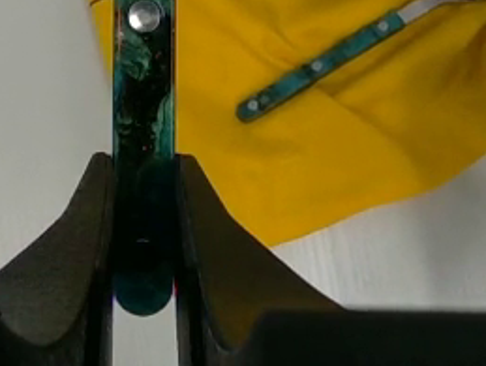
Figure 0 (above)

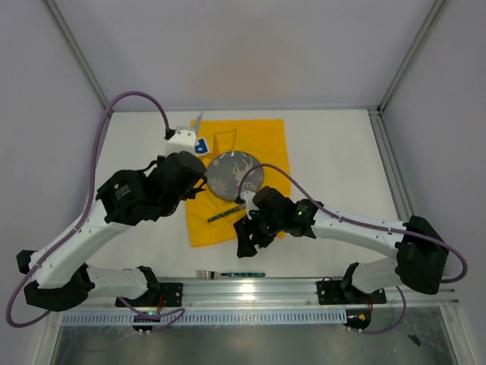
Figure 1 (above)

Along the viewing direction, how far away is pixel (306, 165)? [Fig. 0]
45.5 centimetres

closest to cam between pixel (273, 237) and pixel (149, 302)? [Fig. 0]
Pixel (149, 302)

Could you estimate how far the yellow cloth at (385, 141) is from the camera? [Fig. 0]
45.8 centimetres

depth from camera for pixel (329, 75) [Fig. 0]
45.5 centimetres

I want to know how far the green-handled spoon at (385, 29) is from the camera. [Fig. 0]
44.5 centimetres

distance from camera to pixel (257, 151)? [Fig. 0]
45.6 centimetres

